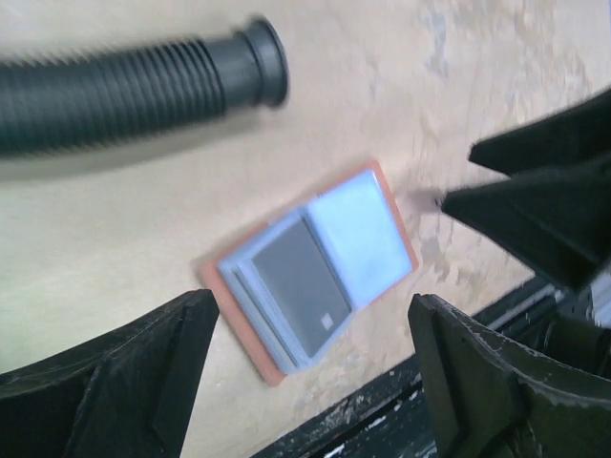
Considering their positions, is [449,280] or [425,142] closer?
[425,142]

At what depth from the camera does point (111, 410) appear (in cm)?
8.1

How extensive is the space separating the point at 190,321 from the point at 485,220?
0.159 metres

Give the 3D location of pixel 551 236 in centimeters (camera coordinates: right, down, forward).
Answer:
(12.2, 0.4, 19.5)

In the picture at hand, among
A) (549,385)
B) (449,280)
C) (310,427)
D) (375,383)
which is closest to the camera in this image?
(549,385)

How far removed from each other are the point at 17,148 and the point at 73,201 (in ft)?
0.159

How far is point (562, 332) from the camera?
43.0cm

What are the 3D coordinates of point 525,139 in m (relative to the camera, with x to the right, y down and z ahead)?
(0.132, -0.054, 0.237)

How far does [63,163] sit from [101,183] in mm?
21

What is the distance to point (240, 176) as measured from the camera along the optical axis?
280mm

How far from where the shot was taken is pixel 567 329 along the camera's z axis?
0.428 metres

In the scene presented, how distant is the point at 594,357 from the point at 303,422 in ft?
0.985

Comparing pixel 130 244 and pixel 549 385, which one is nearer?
pixel 549 385

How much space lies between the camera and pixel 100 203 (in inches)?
9.47

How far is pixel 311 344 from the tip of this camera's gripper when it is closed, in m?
0.149

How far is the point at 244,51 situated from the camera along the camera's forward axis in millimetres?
228

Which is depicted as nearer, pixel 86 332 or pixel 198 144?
pixel 86 332

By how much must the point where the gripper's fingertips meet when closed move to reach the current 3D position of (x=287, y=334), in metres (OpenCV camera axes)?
(-0.014, 0.045, 0.128)

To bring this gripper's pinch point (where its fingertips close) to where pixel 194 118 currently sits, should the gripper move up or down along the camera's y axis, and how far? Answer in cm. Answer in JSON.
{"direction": "up", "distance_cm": 8.5}

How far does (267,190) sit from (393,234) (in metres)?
0.107

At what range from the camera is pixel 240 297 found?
0.882 ft

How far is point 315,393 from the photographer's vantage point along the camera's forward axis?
12.57 inches

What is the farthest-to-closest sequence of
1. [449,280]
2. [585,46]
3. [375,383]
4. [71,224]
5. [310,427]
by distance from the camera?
[585,46], [449,280], [375,383], [310,427], [71,224]

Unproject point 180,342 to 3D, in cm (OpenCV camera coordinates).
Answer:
(-3.5, 3.2, 11.7)

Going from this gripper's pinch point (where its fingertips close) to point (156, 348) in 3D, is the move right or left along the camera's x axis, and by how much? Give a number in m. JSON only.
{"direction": "left", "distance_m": 0.038}

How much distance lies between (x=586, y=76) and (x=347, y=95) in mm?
383

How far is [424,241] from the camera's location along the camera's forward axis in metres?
0.369
